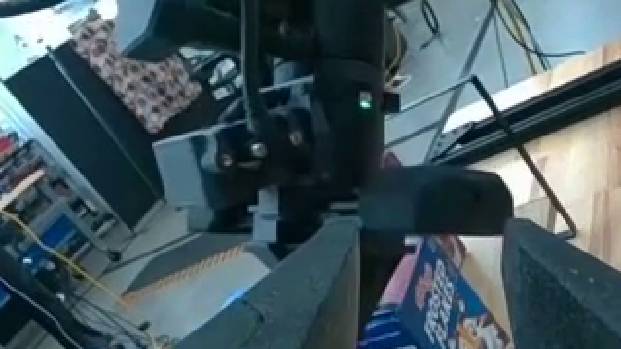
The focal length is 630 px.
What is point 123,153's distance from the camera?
5931 mm

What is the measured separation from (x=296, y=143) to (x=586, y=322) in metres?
0.214

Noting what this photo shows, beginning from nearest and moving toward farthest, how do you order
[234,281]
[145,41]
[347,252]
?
[347,252] < [145,41] < [234,281]

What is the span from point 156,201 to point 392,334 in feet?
19.385

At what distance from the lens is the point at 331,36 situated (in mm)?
300

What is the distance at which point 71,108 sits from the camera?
5.708m

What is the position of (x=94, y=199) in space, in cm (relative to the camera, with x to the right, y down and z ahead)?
(-186.2, 21.1, 572.1)

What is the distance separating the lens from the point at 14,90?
543.9 centimetres

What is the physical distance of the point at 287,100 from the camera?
30.3cm

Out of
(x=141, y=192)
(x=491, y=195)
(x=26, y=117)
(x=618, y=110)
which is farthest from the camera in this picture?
(x=141, y=192)

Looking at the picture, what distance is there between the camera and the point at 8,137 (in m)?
5.321

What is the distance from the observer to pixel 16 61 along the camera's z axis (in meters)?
5.418

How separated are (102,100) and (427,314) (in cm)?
594.4

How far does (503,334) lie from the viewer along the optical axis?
1.318ft

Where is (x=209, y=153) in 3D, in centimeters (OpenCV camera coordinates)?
(-4.0, -0.9, 26.0)

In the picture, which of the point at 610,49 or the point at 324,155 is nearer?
the point at 324,155

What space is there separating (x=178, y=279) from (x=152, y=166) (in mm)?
2201

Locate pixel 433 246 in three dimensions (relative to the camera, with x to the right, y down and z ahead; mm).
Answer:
(75, 43, 379)

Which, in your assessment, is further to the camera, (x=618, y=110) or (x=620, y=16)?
(x=620, y=16)

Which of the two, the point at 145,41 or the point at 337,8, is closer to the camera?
the point at 145,41

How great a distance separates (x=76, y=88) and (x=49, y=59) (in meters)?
0.330

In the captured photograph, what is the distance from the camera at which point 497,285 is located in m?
0.501

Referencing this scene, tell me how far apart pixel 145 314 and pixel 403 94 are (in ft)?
7.032
